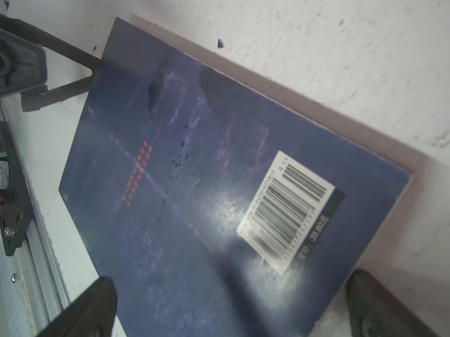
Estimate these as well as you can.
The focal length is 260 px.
Would the hand remain short of the barcode label located at 293,194 following a 31mm forward move along its axis? Answer yes or no. No.
By how much, and which way, is the barcode label located at 293,194 off to the side of the gripper? Report lengths in mm. 32mm right.
In end-effector terms, how much left/right and up/down until the tool tip points at the navy book located at 229,208? Report lengths in mm. 9mm right, 9mm up.
From the hand camera, give the barcode label located at 293,194's vertical offset from the gripper centerline. Report lengths in mm. 26mm up.
What is the projected distance from the fingertips to the navy book located at 229,208 along the approach direction? Report lengths in mm. 30mm.
